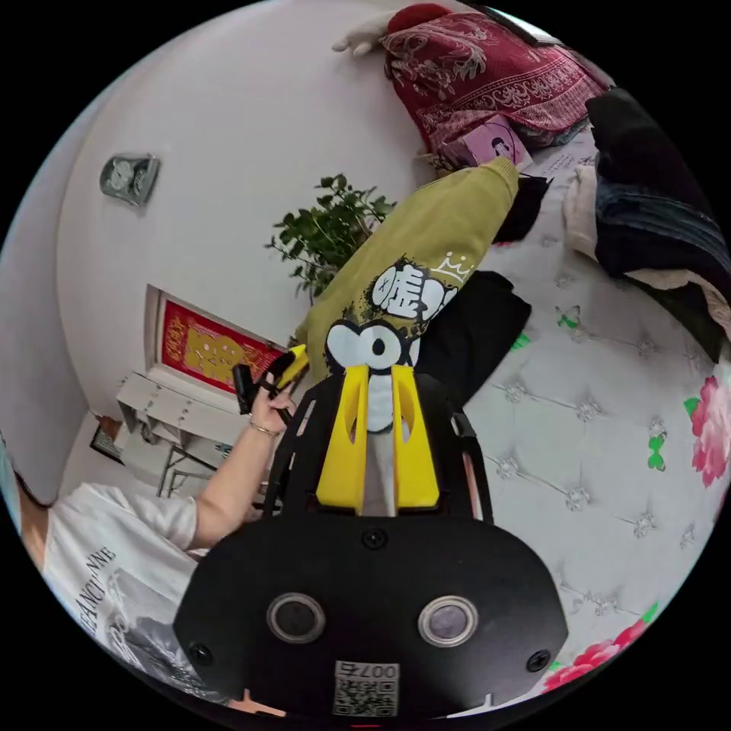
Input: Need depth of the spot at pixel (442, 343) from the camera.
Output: 12.1 in
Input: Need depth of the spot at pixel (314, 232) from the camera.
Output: 20.2 in
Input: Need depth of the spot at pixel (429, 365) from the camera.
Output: 12.0 in
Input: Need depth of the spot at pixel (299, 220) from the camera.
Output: 19.5 in
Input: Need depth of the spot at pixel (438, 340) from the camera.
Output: 12.2 in
